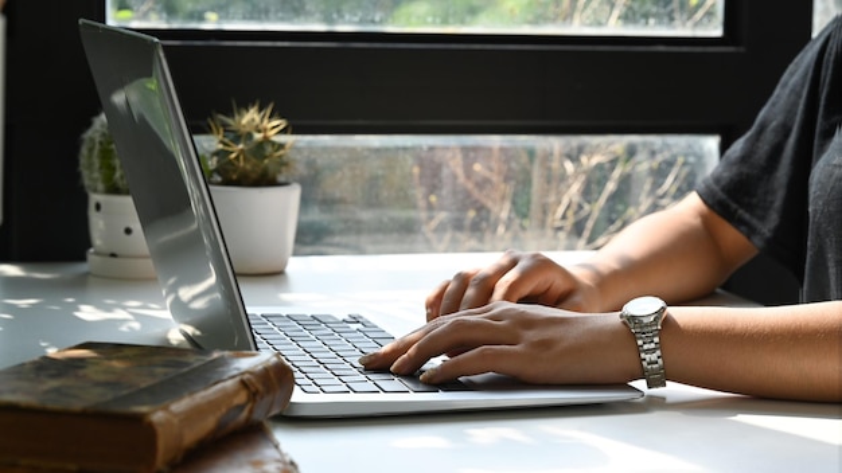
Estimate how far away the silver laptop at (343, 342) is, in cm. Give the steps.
Endpoints: (78, 21), (605, 402)
True span ≈ 42.5 cm
Apparent span = √((605 − 78)² + (402 − 21)²) = 650 px
Focal length ≈ 1780 px
Depth = focal length × true span / apparent span = 1780 × 42.5 / 650 = 116.4 cm
